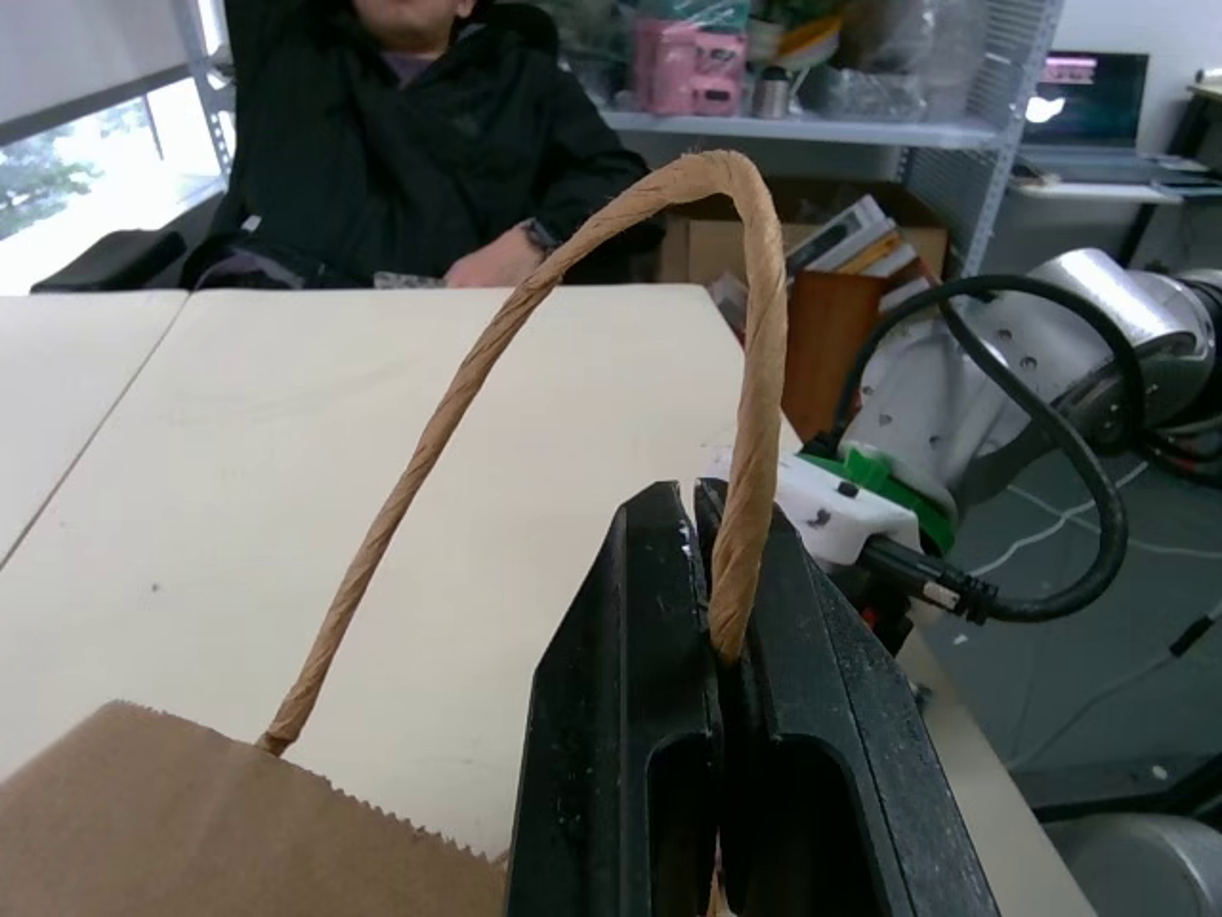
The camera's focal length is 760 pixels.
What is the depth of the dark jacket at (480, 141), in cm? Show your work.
Real span ≈ 47.1 cm
Edge pixels: (237, 141), (617, 141)
Apparent span = 617 − 237 = 380 px
Depth = focal length × real span ÷ apparent span = 760 × 47.1 ÷ 380 = 94.2 cm
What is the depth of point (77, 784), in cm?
10.4
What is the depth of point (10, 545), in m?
0.34
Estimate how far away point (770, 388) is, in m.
0.06
